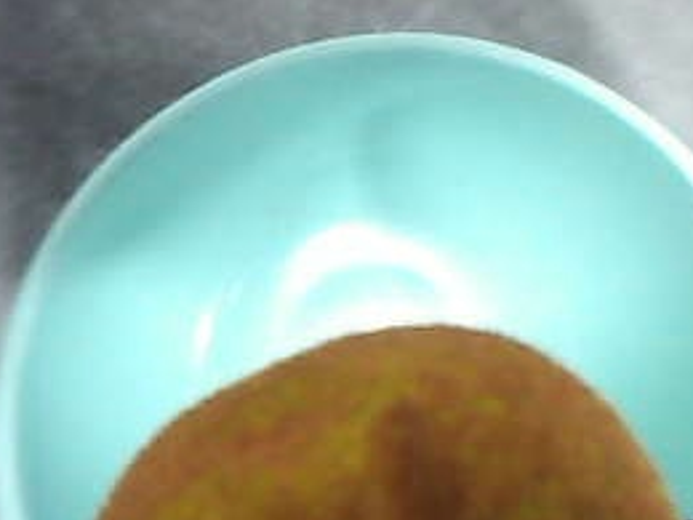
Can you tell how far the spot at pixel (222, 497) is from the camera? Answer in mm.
87
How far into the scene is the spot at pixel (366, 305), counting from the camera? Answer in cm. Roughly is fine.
23
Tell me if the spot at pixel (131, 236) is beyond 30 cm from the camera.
no
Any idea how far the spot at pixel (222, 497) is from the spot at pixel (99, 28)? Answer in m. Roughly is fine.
0.16
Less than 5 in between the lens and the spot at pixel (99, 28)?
no
